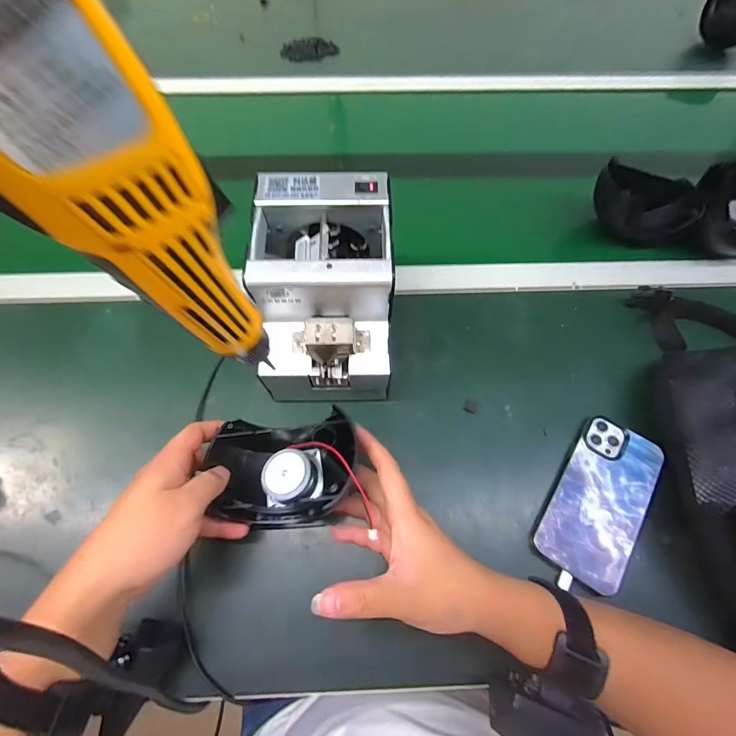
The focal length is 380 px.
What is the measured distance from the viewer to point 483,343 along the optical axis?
1.496 ft

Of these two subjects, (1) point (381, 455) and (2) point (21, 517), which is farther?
(2) point (21, 517)

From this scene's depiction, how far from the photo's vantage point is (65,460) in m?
0.397

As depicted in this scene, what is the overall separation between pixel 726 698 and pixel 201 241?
0.407 m

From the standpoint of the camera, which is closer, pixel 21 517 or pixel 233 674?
pixel 233 674

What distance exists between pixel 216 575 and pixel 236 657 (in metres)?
0.067

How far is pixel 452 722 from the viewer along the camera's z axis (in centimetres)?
31.1

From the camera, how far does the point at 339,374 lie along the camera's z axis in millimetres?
359

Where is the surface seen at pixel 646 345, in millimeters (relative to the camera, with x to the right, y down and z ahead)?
(328, -27, 448)

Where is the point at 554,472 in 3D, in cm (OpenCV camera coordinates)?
(18.8, 10.6, 38.4)

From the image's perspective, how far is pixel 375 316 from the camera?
14.42 inches

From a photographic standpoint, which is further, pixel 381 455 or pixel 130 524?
pixel 381 455

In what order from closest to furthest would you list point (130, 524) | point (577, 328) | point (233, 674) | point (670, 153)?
point (130, 524) → point (233, 674) → point (577, 328) → point (670, 153)

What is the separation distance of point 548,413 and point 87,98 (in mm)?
436

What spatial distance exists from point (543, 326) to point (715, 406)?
0.180 metres

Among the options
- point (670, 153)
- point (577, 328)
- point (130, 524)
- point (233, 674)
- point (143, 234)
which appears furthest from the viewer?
point (670, 153)

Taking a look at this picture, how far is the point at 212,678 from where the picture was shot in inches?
12.38

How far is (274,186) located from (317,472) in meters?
0.265

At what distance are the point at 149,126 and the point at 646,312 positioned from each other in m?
0.547

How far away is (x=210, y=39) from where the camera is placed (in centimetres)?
74.8

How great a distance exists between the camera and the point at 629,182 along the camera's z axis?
45.8cm

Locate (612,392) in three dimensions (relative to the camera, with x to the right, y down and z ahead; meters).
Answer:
(0.272, 0.028, 0.423)

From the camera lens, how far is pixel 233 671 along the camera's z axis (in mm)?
319
